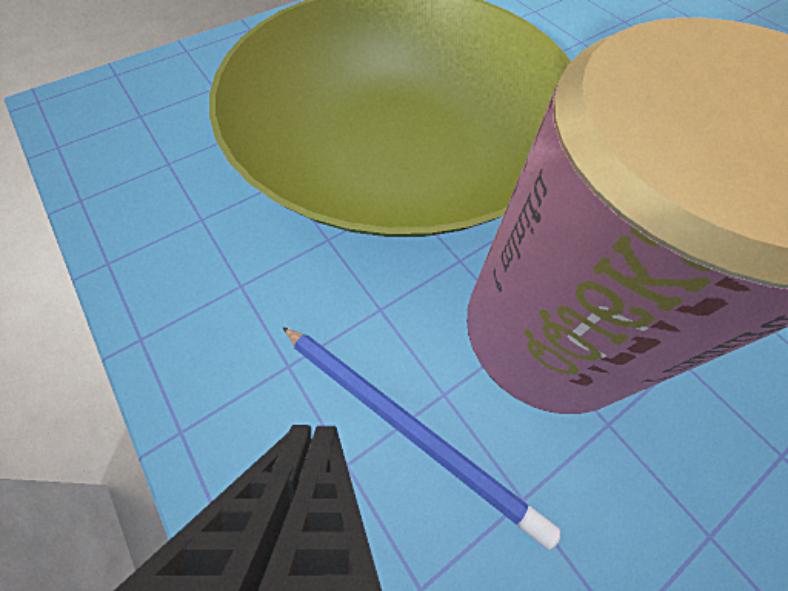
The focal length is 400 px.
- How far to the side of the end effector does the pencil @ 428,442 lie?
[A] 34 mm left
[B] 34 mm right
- B
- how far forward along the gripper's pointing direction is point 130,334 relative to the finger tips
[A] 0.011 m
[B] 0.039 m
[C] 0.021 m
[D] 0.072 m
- D
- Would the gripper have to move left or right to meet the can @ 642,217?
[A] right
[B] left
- A
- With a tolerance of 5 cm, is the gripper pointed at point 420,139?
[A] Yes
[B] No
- B
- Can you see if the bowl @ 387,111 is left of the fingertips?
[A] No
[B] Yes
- A
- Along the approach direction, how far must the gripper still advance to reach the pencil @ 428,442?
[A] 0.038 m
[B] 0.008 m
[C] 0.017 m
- A
